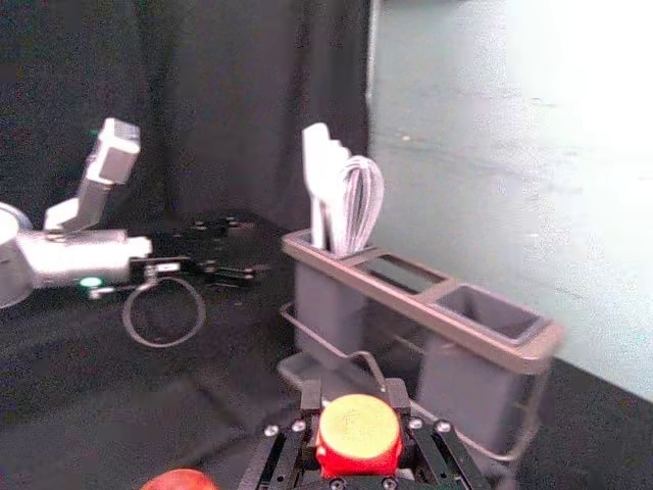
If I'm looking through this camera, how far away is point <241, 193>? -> 95.6 cm.
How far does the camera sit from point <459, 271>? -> 91.0 cm.
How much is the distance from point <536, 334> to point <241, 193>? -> 80.0 cm.
